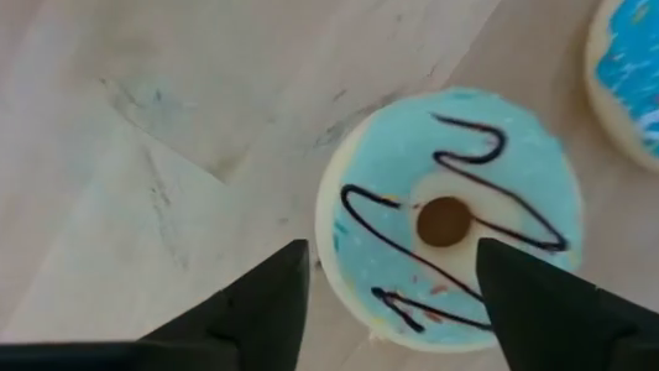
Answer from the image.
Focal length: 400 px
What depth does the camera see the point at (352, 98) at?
144 mm.
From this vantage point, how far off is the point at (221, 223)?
155 mm.
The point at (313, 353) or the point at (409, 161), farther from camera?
The point at (313, 353).
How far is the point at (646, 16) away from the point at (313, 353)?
154 mm.
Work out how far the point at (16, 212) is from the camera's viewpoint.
164 mm.
